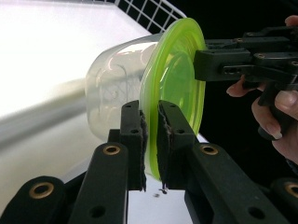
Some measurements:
Query: Range to pixel x=84, y=170 (cm)? Reply in plain English.
Result: From the viewpoint of this photo, pixel x=84, y=170 is 33.2cm away.
Query: How far is pixel x=20, y=177 from where the picture was taken (cm)? Reply in plain English.
Result: The depth of pixel x=20, y=177 is 26.4cm.
Query: How far back from the lens is pixel x=37, y=109 (cm)? Reply in plain English.
Result: The distance between the lens and pixel x=37, y=109 is 34.6cm.
Query: Which sits in front relative to the camera, pixel x=208, y=153 or pixel x=224, y=69? Reply in plain English.
Result: Looking at pixel x=208, y=153 and pixel x=224, y=69, the camera sits closer to pixel x=208, y=153.
Query: is the camera less than 24cm away from pixel x=158, y=71
Answer yes or no.
Result: Yes
Query: how far pixel x=158, y=71 from pixel x=20, y=177
I need it in cm. Reply in plain English.
Result: The 3D distance between pixel x=158, y=71 and pixel x=20, y=177 comes to 26.9cm.
Query: Can you estimate how far pixel x=208, y=153 is from pixel x=37, y=109 (cm)? Reply in plain English.
Result: The distance of pixel x=37, y=109 from pixel x=208, y=153 is about 35.4cm.
